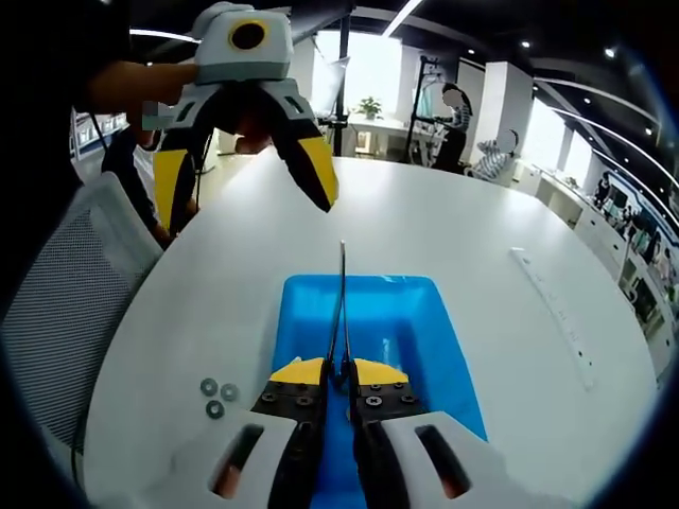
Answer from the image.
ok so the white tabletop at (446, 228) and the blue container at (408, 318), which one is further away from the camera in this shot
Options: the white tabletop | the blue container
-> the white tabletop
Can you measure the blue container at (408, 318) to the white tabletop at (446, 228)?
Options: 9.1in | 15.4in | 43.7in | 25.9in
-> 9.1in
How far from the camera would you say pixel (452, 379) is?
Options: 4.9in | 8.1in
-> 4.9in
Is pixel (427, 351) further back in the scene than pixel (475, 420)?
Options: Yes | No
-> Yes
